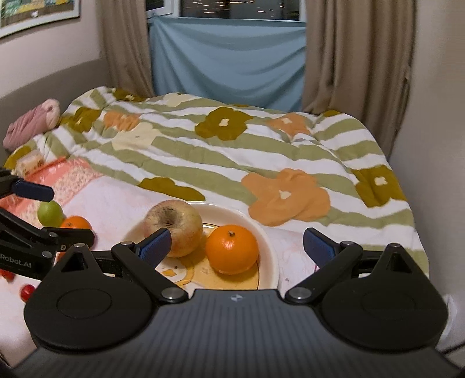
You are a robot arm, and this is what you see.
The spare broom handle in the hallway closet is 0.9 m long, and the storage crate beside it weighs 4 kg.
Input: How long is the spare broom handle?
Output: 0.9 m
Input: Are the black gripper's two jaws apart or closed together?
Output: Apart
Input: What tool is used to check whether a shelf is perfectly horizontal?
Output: A spirit level
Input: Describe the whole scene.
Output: A black gripper reaches in from the bottom of the view, in front of a white plate holding two round, fruit-like items. More small round items in green, orange and red sit to the left. Behind them is a bed with a patterned cover, and a window with curtains is at the back.
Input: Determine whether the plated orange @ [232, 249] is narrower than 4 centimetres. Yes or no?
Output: No
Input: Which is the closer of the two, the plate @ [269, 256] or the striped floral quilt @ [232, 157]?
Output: The plate
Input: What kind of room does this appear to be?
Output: A bedroom
